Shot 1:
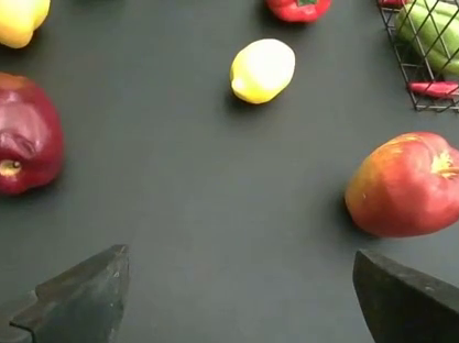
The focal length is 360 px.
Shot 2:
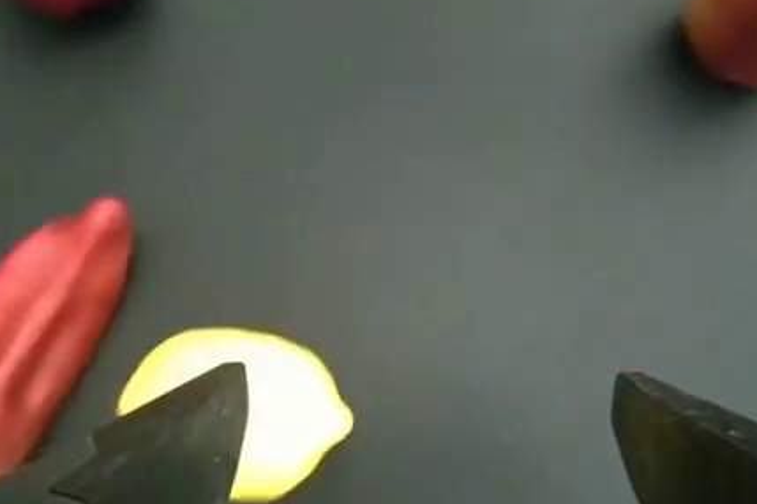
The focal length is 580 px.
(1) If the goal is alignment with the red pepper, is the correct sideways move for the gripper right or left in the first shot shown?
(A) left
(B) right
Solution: (B)
